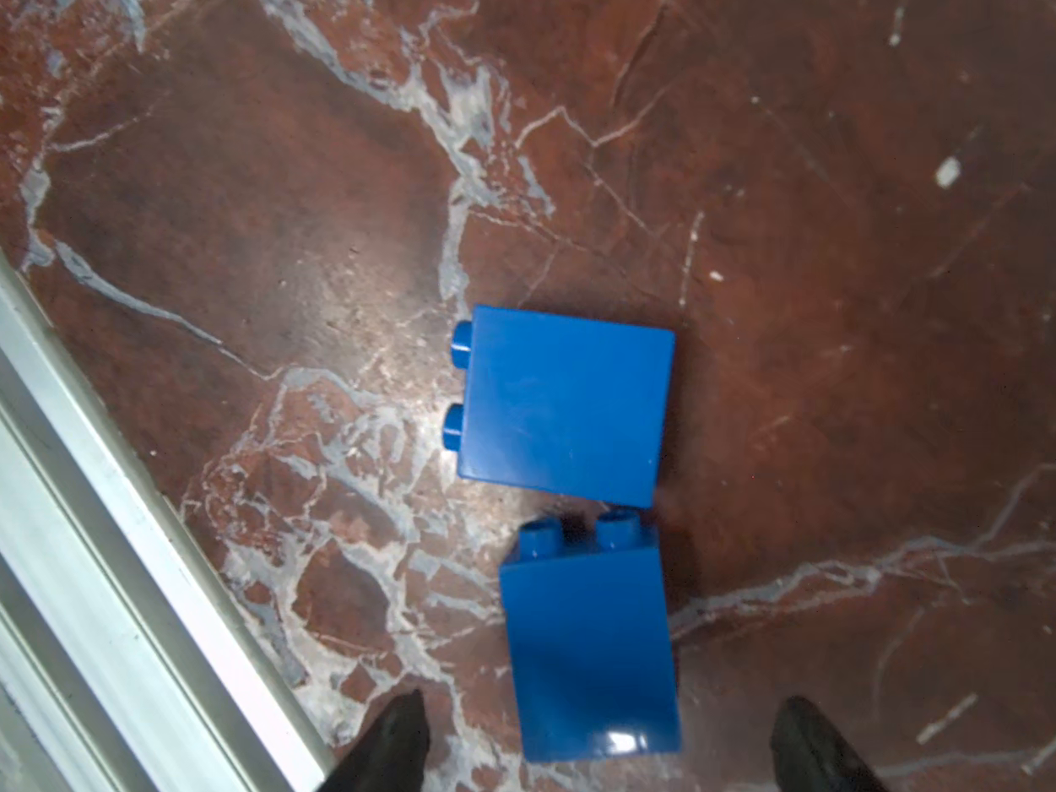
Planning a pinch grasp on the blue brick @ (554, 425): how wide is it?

38 millimeters

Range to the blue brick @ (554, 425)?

109 millimeters

